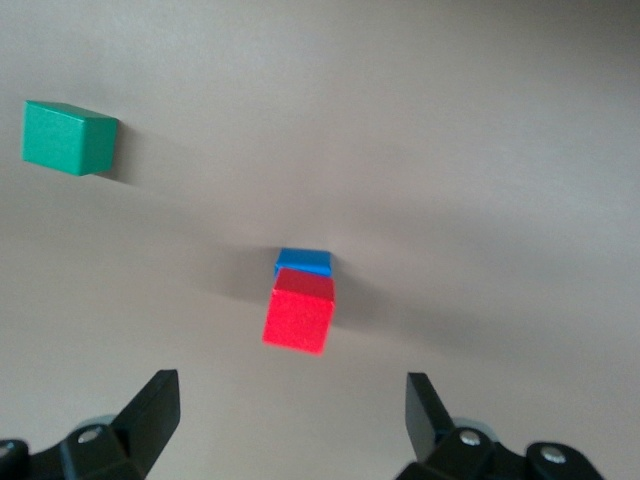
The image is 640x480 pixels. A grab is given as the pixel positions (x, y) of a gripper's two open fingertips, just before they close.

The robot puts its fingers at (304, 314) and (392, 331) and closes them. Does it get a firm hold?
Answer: No

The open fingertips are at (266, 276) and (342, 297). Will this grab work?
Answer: Yes

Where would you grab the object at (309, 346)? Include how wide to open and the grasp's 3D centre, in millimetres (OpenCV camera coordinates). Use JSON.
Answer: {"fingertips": [[258, 297], [343, 308]], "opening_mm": 74, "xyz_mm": [-19, 53, 335]}

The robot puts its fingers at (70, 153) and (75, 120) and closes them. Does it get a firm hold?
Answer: No

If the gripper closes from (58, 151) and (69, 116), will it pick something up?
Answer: No

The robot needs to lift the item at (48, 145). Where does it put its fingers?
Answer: [[73, 87], [73, 182]]

